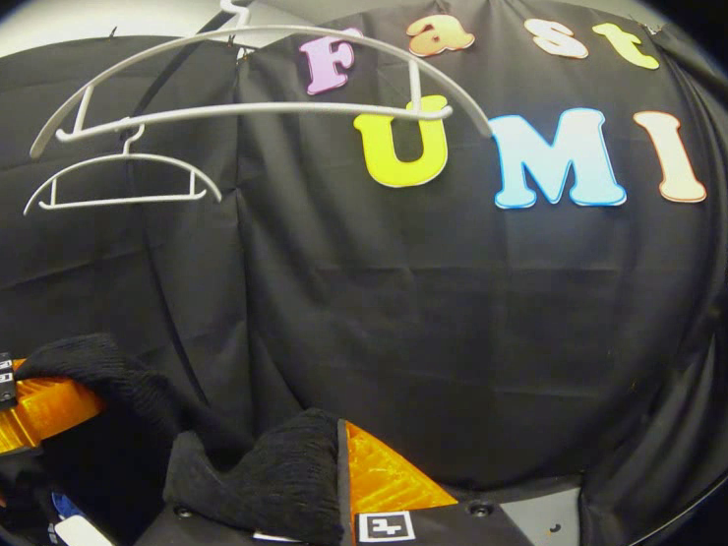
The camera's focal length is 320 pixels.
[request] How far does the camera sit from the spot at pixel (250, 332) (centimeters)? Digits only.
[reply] 104.4
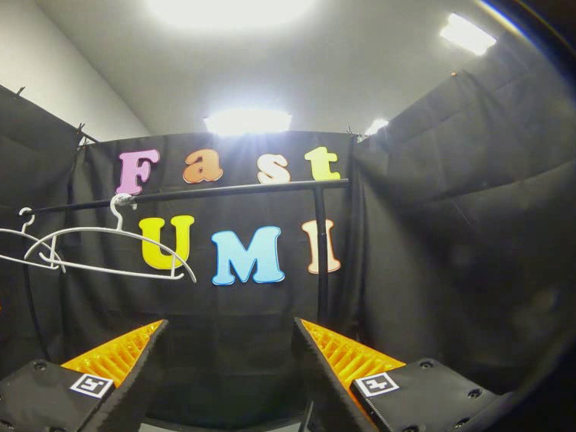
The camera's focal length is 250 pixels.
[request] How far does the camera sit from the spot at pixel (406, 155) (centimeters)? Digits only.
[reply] 95.8
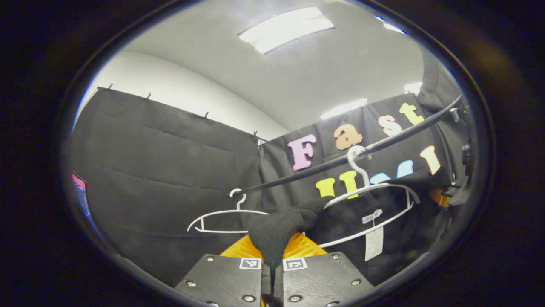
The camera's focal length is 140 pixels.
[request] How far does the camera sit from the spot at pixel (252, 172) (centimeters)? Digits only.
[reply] 135.0
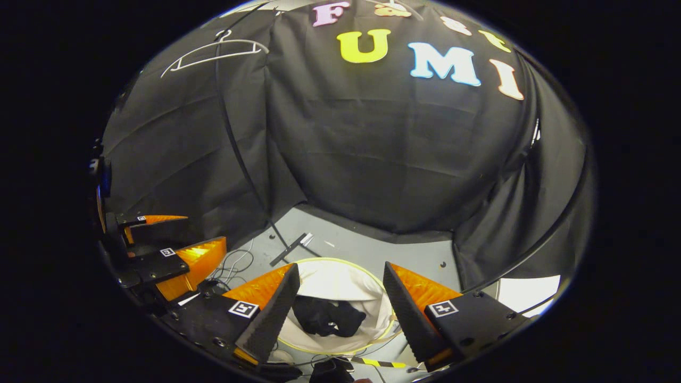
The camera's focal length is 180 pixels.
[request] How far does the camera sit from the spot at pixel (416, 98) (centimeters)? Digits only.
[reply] 59.0
